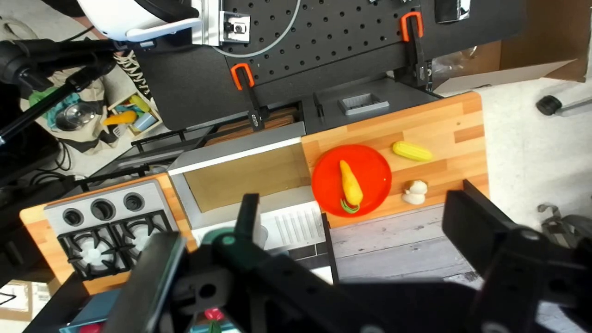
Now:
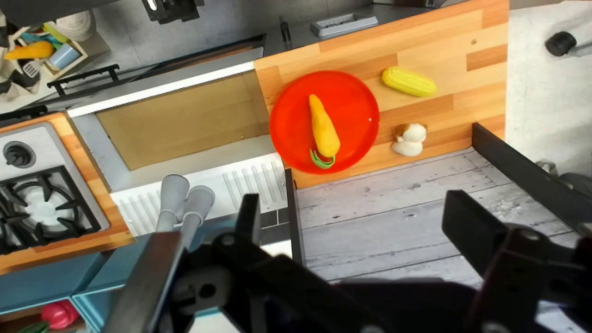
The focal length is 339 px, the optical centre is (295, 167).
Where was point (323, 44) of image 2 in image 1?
[350, 126]
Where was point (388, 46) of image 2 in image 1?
[396, 127]
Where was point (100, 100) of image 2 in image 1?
[190, 163]
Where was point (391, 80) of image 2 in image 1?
[398, 150]
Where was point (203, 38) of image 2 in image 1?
hidden
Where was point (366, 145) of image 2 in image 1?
[382, 196]
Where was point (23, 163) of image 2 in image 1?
[136, 207]
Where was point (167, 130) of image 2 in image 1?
[232, 183]
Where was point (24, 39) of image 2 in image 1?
[116, 109]
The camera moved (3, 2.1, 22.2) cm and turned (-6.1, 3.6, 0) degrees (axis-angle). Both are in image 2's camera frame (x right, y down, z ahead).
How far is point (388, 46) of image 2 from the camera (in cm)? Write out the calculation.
Match in image 1: (396, 127)
Lens distortion: small
Corrected for the turn = (396, 127) rotated by (6.1, -3.6, 0) degrees = (375, 91)
Disparity in y = 91 - 46 = 45 px
Pixels from centre = 91 - 167 = -76 px
Depth = (focal length × move down - pixels from centre × move ahead) / disparity = (339 × 2.1 - (-76) × 22.2) / 45 = (711.9 - (-1687.2)) / 45 = 2399.1 / 45 = 53.3 cm
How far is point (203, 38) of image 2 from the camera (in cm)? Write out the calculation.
Match in image 1: hidden, so can't triangulate
Depth by eye ≈ 106.9 cm
